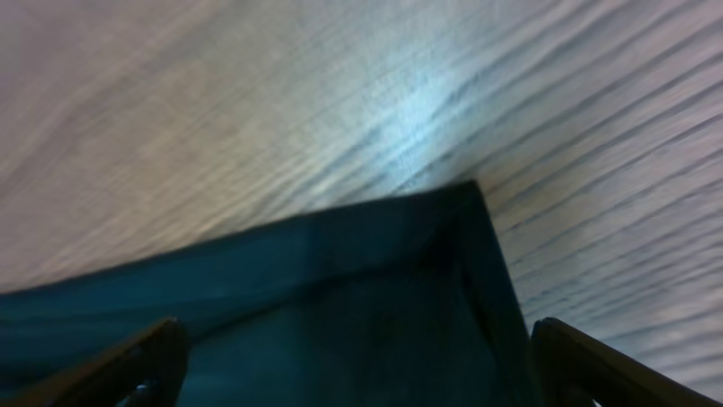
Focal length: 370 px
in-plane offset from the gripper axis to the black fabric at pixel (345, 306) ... Left by 0.7 cm, down by 4.9 cm
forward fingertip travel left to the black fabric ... 6.9 cm
